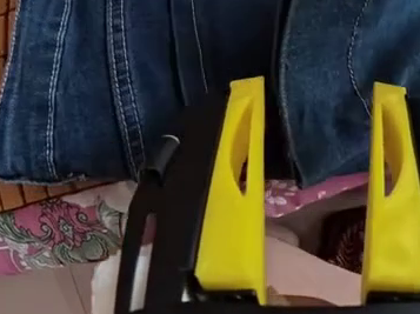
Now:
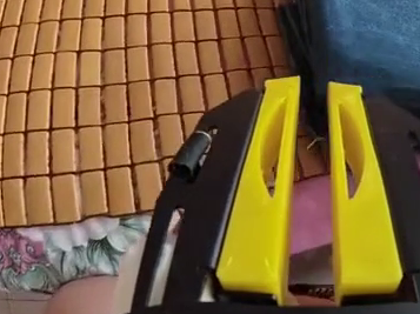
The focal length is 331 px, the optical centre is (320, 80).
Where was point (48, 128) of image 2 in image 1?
hidden
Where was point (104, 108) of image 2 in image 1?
hidden
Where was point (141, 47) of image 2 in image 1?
out of view
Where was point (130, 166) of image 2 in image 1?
hidden
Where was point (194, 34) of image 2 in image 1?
out of view
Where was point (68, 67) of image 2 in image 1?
out of view
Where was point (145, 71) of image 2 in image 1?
out of view
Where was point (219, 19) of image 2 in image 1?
out of view
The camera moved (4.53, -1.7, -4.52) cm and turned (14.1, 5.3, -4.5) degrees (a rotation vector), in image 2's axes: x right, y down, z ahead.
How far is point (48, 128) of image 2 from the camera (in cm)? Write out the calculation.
Same point in image 1: hidden, so can't triangulate
Depth by eye ≈ 27.5 cm
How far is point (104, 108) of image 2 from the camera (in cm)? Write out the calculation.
Same point in image 1: hidden, so can't triangulate
Depth by eye ≈ 31.0 cm
